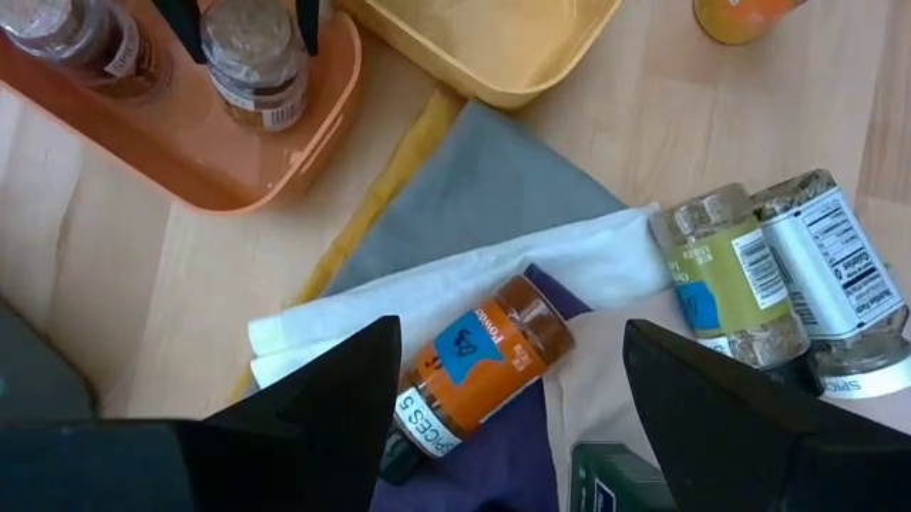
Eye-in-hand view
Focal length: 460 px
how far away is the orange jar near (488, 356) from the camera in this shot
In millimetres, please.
about 198 millimetres

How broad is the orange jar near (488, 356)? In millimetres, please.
about 41 millimetres

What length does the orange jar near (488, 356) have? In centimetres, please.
about 8.3 centimetres

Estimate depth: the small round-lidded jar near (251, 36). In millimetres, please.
about 181 millimetres

